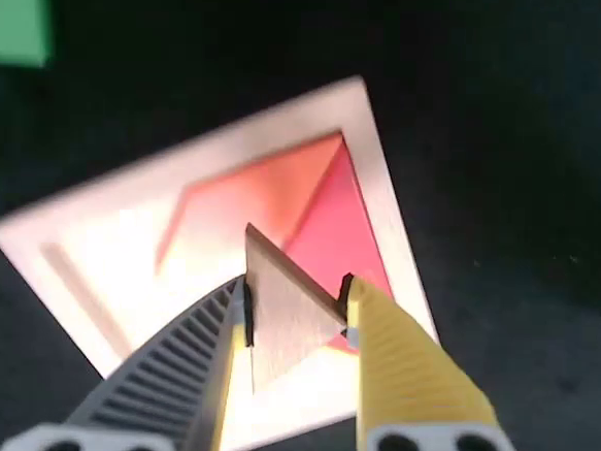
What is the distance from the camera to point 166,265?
168 mm

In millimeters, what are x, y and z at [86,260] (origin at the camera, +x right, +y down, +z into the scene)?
(-76, 12, 166)

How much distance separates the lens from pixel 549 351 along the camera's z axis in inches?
7.50

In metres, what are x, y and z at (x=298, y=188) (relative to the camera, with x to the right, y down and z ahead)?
(-0.001, -0.012, 0.154)

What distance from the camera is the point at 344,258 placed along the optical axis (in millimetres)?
167

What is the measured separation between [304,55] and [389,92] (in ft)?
0.092

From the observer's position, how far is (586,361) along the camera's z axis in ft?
0.636

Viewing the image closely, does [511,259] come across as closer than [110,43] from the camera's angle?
No

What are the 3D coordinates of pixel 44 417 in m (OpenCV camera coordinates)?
(-0.112, 0.084, 0.205)

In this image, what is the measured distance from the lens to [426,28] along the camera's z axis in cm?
13.5

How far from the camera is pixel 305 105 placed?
0.466 ft

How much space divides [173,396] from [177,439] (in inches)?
0.42

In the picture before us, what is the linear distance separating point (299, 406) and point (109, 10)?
0.160 m

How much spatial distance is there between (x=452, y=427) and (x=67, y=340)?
6.29 inches

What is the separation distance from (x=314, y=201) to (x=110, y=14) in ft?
0.268

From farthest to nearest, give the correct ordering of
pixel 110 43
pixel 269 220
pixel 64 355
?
pixel 64 355
pixel 269 220
pixel 110 43

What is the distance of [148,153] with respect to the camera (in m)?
0.151

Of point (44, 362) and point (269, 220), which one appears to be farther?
point (44, 362)

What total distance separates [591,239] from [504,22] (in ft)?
0.275

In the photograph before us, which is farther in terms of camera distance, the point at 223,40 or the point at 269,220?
the point at 269,220

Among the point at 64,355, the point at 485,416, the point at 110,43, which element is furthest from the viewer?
the point at 64,355

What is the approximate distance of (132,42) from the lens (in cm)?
13.5

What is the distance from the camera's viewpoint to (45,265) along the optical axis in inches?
6.55
